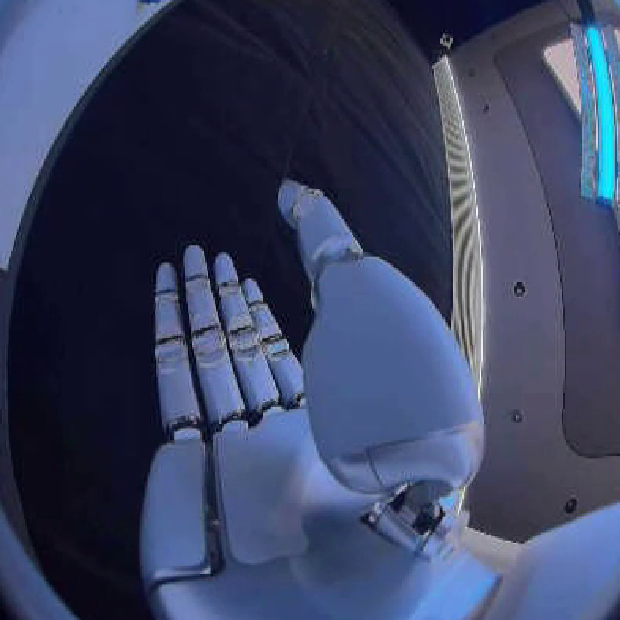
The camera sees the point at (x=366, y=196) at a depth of 80.7cm.
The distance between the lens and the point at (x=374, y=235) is 83.7cm.
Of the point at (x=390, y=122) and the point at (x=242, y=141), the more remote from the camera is the point at (x=390, y=122).
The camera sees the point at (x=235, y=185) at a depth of 52.3cm.
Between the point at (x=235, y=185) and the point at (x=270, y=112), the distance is 24.8cm.
